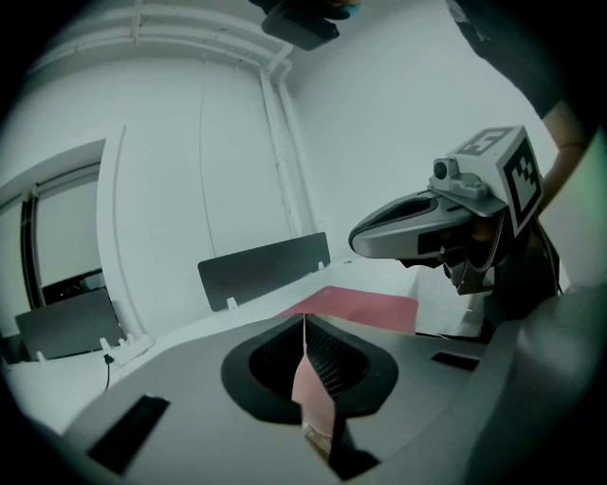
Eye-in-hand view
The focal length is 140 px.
Say how much deeper the spot at pixel column 330, row 139 sits than the white desk at column 189, row 335.
[A] 65.9 cm [B] 140.9 cm [C] 301.4 cm [D] 644.7 cm
-> A
Say how much deeper the spot at pixel column 235, row 120 sits than the spot at pixel column 375, row 233.
[A] 36.8 cm [B] 197.6 cm [C] 64.5 cm [D] 112.9 cm
-> C
Say how much deeper the spot at pixel column 318, row 197 sits than the spot at pixel column 395, row 154.
[A] 61.6 cm [B] 36.2 cm
-> B
